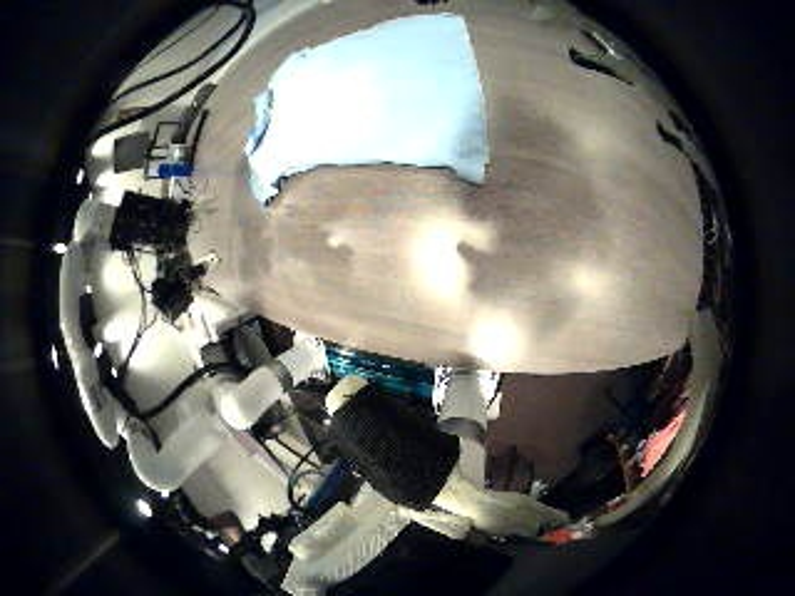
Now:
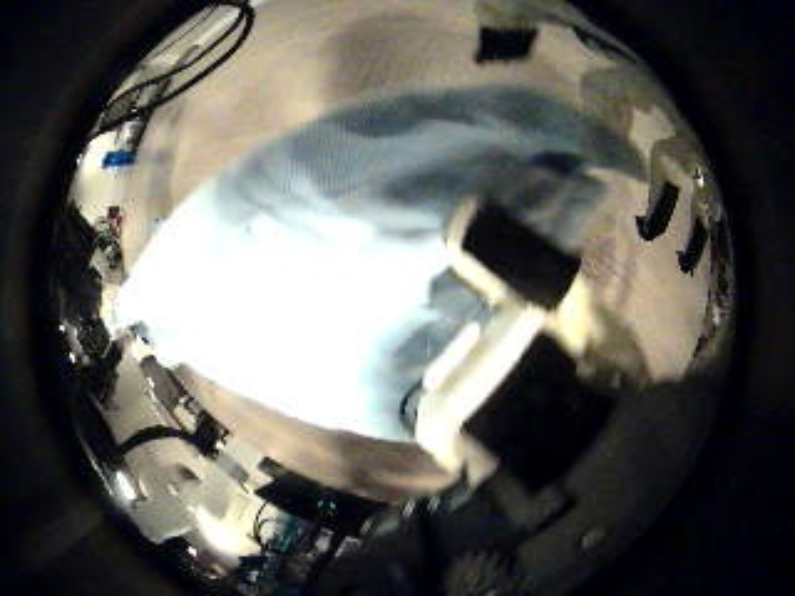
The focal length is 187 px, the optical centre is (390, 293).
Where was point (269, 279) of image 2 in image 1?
[335, 153]
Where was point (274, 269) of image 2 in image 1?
[337, 149]
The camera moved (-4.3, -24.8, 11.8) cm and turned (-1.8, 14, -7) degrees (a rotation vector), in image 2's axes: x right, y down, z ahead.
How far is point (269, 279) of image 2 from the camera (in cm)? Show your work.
In image 1: (335, 153)
Lens distortion: too large to triangulate
Depth ≈ 11.0 cm
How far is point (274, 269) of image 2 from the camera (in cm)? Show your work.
In image 1: (337, 149)
Lens distortion: too large to triangulate
Depth ≈ 10.9 cm
